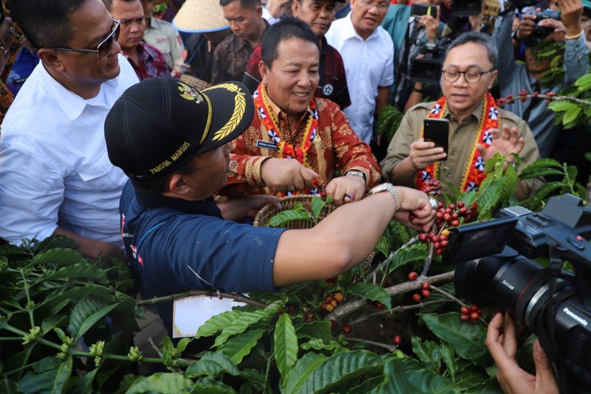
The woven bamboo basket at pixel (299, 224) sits 149 cm from the camera.
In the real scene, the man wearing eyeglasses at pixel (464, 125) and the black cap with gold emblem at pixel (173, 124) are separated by 106 cm, point to point.
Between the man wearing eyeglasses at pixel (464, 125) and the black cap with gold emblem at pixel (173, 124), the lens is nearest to the black cap with gold emblem.
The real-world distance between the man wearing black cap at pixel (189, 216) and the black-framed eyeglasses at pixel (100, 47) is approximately 53 cm.
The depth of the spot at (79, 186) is 142 cm.
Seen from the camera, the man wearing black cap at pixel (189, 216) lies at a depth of 110 cm.
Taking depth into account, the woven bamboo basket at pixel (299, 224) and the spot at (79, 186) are 51 cm apart.
